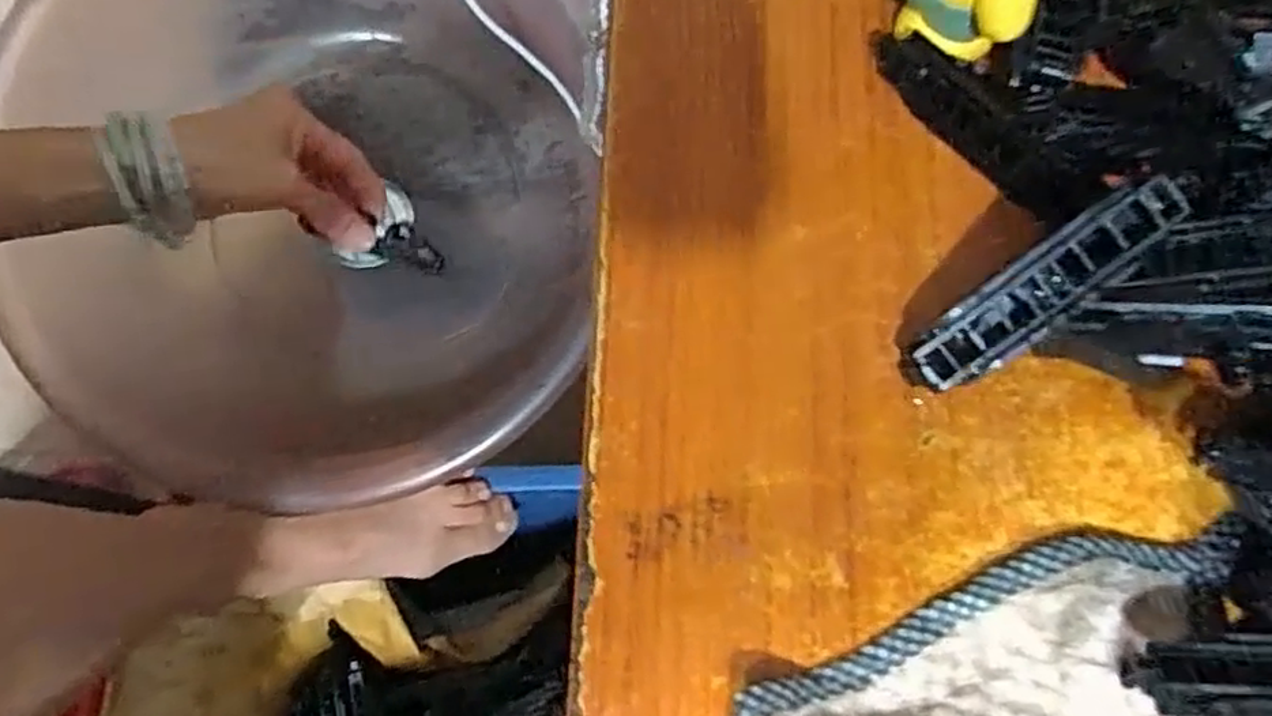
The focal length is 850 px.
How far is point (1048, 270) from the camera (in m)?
0.216
